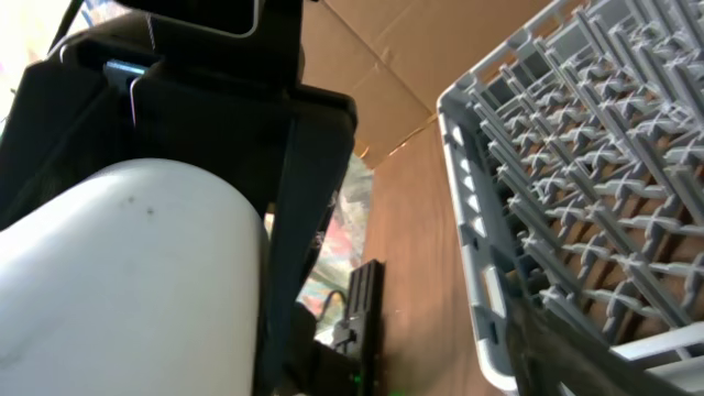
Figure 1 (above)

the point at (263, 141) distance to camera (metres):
0.124
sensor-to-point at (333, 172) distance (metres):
0.111
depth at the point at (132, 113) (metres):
0.115
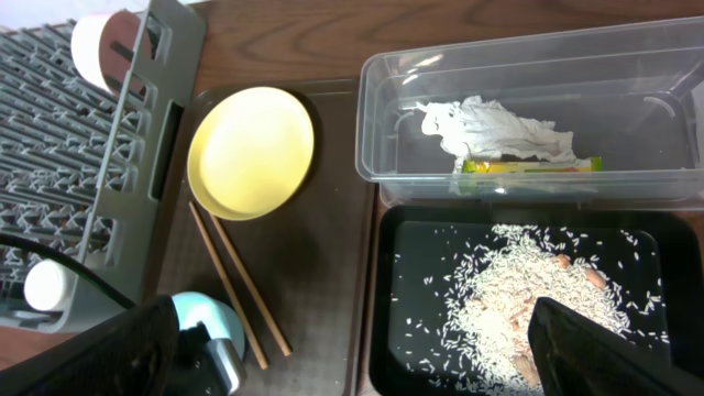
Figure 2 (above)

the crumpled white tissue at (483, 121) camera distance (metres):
0.382
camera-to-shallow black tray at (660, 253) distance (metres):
0.327
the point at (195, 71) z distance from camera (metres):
0.560
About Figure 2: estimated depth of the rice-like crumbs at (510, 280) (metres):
0.355
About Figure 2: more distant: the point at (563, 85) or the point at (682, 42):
point at (563, 85)
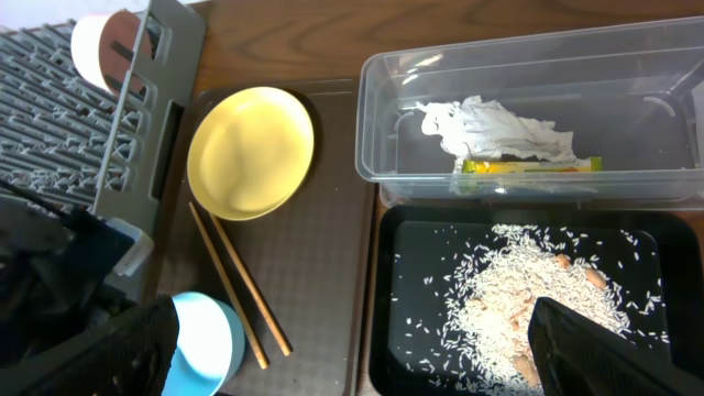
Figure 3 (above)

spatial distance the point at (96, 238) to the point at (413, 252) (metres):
0.299
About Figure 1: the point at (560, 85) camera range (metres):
0.505
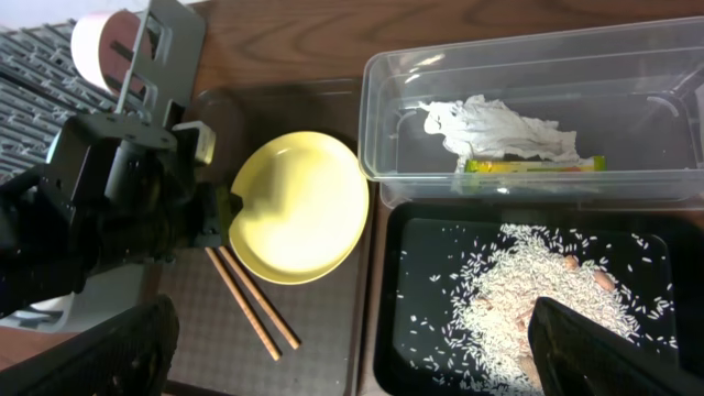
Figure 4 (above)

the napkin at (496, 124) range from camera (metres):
0.376
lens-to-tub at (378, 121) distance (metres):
0.345
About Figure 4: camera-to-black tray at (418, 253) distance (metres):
0.389
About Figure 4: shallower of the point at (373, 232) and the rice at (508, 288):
rice at (508, 288)
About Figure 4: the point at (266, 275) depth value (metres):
0.420
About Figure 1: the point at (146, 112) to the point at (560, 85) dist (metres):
0.552
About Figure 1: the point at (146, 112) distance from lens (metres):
0.113
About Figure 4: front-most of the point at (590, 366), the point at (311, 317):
point at (590, 366)
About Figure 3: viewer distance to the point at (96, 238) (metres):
0.299
